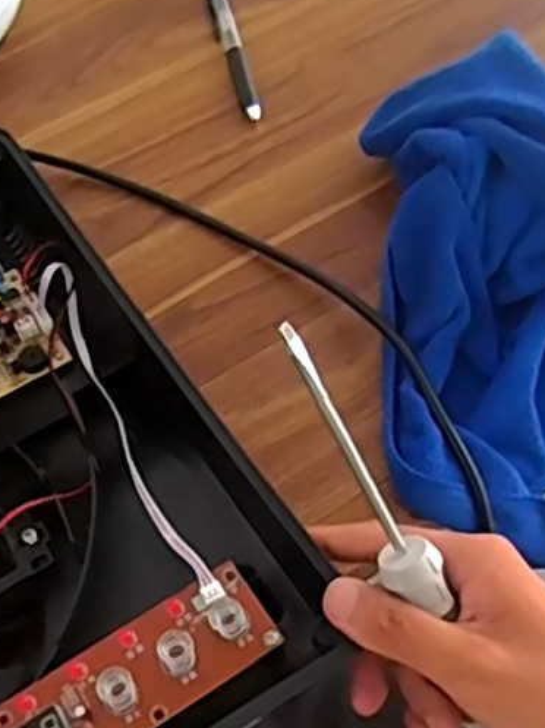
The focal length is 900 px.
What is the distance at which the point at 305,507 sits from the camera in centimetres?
42.6

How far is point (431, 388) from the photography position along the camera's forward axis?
0.436m

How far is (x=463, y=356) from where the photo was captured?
1.511ft

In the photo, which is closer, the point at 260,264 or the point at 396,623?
the point at 396,623

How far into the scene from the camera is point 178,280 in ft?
1.644

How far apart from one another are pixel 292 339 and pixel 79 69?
1.218 ft

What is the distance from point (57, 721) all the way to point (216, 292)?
0.246 meters

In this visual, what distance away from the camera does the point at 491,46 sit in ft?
1.644

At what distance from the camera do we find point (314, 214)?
0.530 m

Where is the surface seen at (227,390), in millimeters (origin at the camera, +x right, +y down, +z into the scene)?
(-23, 14, 466)

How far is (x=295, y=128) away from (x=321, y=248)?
3.77 inches

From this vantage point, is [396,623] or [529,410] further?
[529,410]

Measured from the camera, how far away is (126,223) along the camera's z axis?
523mm

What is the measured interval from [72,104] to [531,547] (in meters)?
0.386

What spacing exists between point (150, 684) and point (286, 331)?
0.144 m

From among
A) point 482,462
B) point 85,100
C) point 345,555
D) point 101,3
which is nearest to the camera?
point 345,555

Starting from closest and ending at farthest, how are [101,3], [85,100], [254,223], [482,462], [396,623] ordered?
[396,623]
[482,462]
[254,223]
[85,100]
[101,3]

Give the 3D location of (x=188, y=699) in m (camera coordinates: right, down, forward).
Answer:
(-0.031, 0.125, 0.332)

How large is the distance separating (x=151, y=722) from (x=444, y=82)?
1.191 feet

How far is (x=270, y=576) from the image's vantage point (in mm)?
381

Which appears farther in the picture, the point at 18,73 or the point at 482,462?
the point at 18,73

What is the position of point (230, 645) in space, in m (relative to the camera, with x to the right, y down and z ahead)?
(-0.016, 0.108, 0.345)

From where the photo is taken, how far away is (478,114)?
1.519 feet
